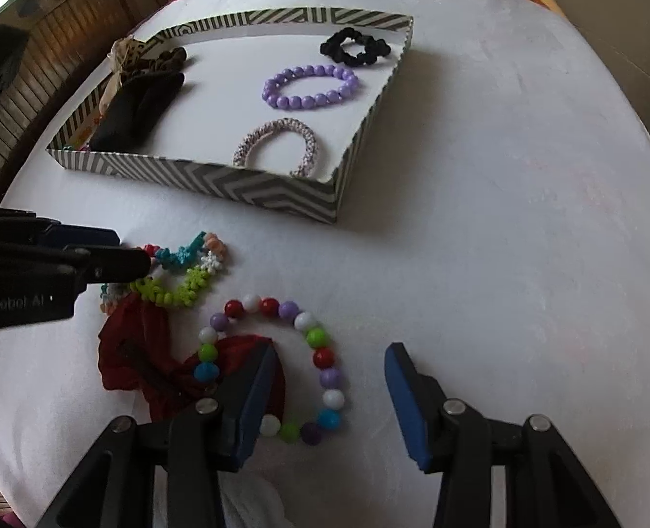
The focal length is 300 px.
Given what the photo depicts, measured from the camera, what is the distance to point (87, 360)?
0.138 m

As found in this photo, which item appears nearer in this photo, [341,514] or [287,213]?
[341,514]

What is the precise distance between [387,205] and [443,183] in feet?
0.127

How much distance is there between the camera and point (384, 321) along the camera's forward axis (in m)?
0.133

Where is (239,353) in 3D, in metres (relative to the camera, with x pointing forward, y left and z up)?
(0.123, 0.038, -0.039)

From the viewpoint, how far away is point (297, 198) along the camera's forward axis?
0.139m

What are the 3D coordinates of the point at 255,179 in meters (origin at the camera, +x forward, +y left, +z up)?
(0.135, 0.033, 0.040)

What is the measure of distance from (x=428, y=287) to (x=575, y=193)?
0.467 feet

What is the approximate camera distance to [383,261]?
0.473 feet

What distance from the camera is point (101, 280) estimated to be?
0.115m

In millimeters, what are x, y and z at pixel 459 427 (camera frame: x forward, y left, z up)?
(65, -36, -44)

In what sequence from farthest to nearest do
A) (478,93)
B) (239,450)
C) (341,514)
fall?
(478,93) → (341,514) → (239,450)

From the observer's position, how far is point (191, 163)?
138 mm

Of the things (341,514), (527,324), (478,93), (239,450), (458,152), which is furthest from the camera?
(478,93)

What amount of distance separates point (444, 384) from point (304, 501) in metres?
0.084

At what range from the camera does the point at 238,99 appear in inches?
8.19

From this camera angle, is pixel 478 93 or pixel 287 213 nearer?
pixel 287 213

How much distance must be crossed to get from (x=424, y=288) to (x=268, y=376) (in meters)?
0.082

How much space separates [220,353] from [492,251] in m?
0.145

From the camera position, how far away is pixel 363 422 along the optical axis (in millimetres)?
116

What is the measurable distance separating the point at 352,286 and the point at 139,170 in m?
0.162

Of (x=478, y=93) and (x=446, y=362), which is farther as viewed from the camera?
(x=478, y=93)

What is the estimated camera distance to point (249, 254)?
6.02 inches
